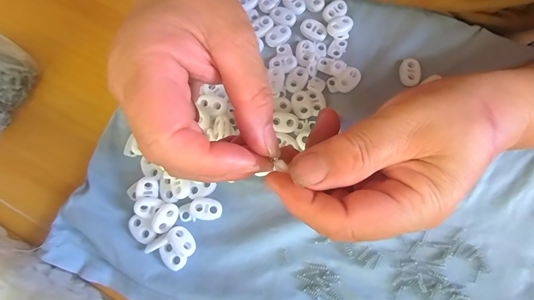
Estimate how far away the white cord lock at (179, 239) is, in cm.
19.4
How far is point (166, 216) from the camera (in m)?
0.192
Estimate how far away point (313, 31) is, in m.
0.224
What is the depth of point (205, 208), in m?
0.196
